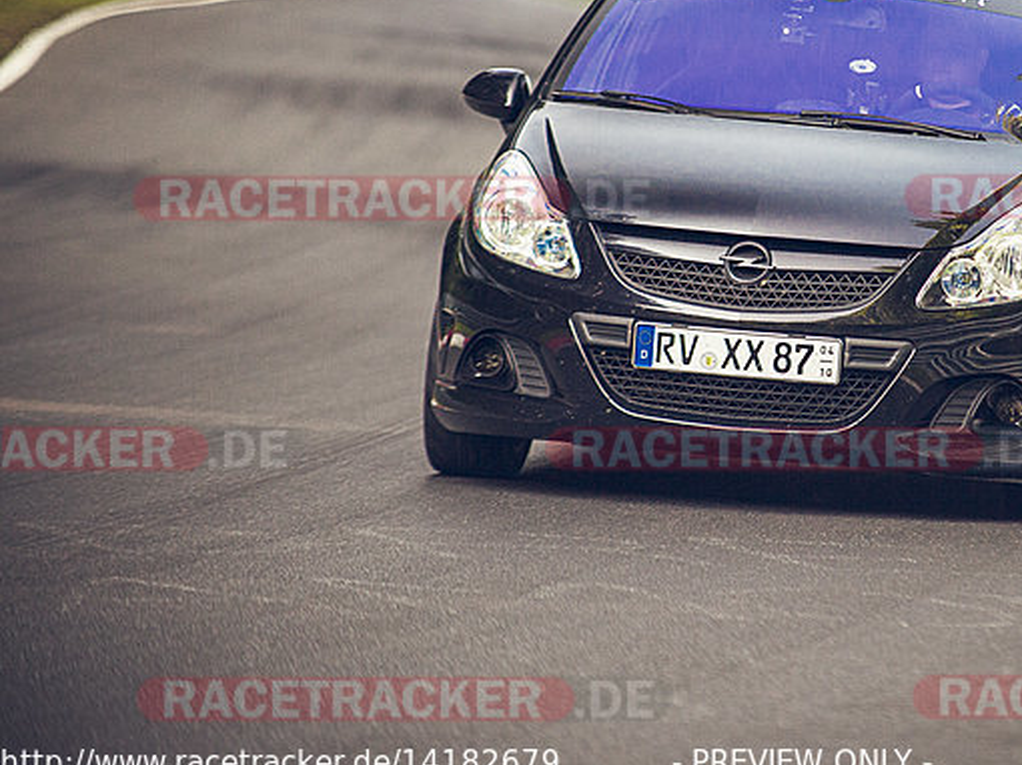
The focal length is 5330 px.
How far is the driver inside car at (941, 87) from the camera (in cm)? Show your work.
Edges: (880, 78), (1001, 79)
Actual size ≈ 37.5 cm
Size in the image = √((1001 − 880)² + (79 − 78)²) = 121 px
Depth = focal length × actual size / size in the image = 5330 × 37.5 / 121 = 1651.9 cm
